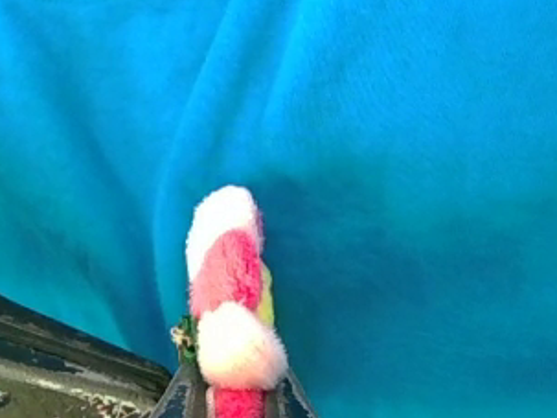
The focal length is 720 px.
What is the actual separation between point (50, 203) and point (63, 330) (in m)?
0.066

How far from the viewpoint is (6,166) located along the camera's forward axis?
217 mm

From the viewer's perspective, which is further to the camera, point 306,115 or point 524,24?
point 306,115

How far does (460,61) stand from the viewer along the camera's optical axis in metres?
0.146

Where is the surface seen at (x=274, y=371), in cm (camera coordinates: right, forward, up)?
(-0.1, 11.8, -2.7)

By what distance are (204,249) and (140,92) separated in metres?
0.071

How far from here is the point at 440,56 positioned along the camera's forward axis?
149mm

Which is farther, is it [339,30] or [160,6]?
[160,6]

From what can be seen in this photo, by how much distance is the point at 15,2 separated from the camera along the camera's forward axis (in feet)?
0.695

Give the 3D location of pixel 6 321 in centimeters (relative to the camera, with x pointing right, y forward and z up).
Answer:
(-5.6, 14.6, -2.3)

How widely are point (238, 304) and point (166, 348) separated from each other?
2.79 inches

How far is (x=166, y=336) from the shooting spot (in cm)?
18.6

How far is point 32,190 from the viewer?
21.1 centimetres

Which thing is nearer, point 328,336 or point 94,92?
point 328,336

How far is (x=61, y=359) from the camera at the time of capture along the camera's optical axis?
0.144m

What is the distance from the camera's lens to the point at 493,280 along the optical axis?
142 mm

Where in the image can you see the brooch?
(227, 315)
